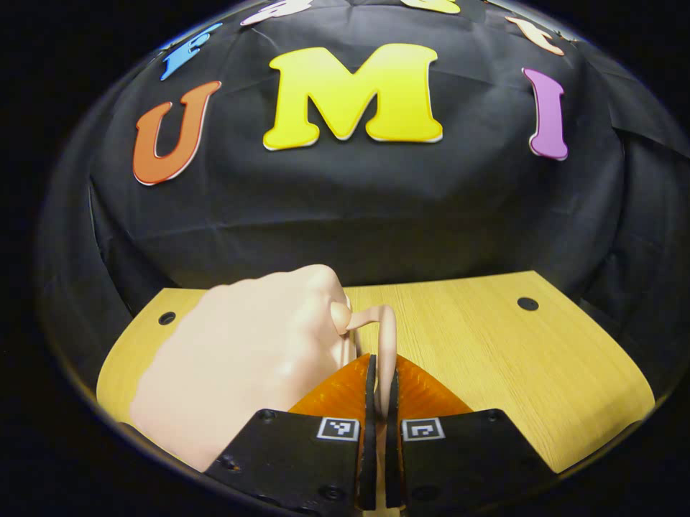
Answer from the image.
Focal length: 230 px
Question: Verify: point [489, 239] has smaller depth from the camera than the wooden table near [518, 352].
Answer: No.

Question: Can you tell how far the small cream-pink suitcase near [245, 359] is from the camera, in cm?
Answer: 12.3

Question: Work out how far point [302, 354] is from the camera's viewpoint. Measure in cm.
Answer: 12.4

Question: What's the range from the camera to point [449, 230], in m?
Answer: 0.428

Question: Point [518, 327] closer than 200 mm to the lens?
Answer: No.

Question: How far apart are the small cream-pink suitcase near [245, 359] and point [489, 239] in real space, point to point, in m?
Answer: 0.510

